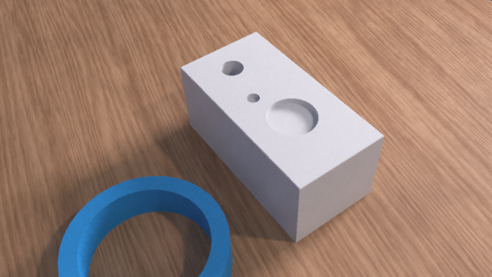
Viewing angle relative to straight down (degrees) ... 42
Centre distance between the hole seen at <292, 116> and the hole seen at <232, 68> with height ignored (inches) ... 2.3
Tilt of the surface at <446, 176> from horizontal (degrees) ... 0
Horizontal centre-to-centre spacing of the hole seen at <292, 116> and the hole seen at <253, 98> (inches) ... 1.1
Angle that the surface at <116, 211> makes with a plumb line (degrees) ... 0
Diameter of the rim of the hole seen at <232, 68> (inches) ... 0.6
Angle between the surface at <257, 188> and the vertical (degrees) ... 0
